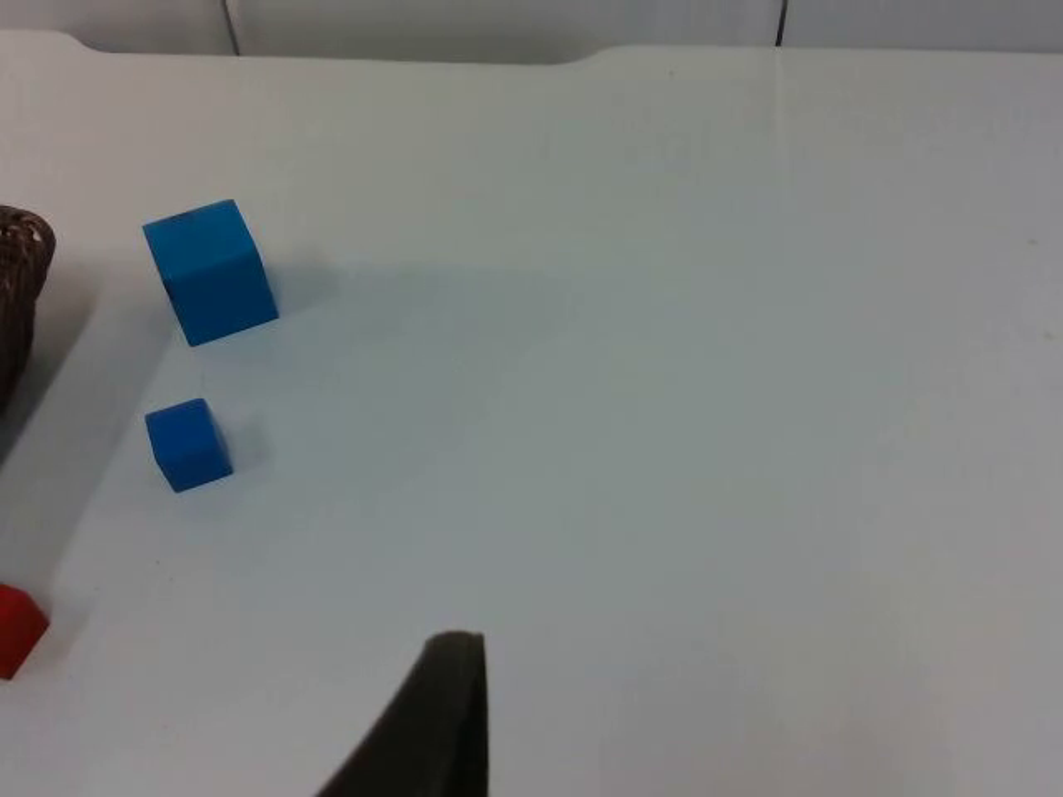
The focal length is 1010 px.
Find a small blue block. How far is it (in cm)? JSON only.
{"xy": [190, 452], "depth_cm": 46.8}
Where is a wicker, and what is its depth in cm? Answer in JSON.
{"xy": [27, 241], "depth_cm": 48.8}
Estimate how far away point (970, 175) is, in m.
0.61
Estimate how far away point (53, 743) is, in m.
0.41
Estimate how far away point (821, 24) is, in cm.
70.2
